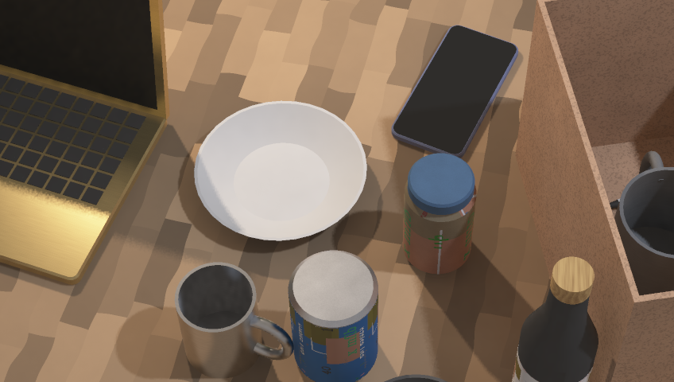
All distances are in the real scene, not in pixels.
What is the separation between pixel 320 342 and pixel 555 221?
0.24 metres

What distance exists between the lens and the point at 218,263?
1208 mm

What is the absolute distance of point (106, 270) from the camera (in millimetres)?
1302

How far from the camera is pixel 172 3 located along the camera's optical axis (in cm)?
149.2

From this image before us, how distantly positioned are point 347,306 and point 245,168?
0.26 metres

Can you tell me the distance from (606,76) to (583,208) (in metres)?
0.20

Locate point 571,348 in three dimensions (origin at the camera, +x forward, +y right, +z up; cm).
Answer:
(106.4, 17.6, -11.8)

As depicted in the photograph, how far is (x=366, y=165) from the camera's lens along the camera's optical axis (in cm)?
136.5

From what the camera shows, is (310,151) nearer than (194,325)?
No

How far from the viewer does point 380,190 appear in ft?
4.42

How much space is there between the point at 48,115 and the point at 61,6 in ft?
0.39

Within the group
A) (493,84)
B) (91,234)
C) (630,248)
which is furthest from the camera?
(493,84)

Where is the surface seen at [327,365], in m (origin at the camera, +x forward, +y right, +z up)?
(1.194, -0.008, -0.147)

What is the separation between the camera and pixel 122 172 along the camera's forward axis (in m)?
1.35

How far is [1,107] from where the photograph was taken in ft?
4.59

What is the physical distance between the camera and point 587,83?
1.29m

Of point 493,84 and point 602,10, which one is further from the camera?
point 493,84
